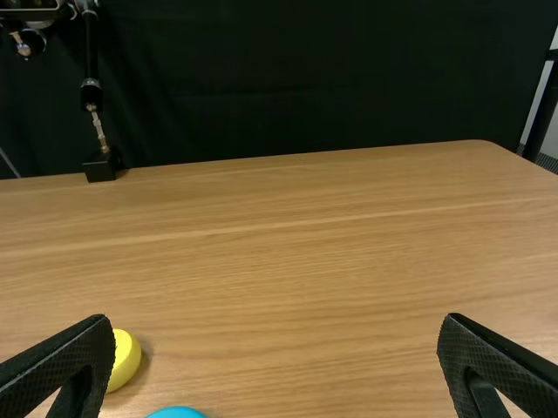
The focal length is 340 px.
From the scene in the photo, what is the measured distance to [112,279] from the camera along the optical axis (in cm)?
35.2

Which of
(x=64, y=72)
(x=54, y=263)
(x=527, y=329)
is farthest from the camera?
(x=64, y=72)

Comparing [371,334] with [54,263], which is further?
[54,263]

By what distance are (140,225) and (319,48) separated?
463 mm

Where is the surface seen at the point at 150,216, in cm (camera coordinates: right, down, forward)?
(-16.7, 0.8, 45.8)

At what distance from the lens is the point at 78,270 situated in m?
0.37

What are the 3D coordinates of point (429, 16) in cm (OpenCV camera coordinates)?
(29.1, -36.3, 62.6)

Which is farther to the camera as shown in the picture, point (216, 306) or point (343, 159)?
point (343, 159)

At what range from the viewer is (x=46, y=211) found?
48.7 cm

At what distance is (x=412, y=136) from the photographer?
29.41 inches

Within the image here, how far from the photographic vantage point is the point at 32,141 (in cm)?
66.5

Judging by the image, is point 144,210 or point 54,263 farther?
point 144,210

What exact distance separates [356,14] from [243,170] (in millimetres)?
357

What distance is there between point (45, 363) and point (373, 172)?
0.52 metres

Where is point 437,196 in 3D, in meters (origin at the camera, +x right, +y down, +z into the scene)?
(0.225, -0.020, 0.464)

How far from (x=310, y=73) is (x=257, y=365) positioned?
0.56 meters

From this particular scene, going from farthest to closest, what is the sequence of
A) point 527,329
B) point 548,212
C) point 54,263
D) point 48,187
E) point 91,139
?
point 91,139
point 48,187
point 548,212
point 54,263
point 527,329

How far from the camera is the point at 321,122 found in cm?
71.2

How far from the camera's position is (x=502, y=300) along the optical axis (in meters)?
0.30

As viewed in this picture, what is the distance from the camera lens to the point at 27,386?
6.5 cm

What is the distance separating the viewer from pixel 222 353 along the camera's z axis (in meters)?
0.27

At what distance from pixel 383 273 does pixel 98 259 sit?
0.31m

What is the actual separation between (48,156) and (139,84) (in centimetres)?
24.5
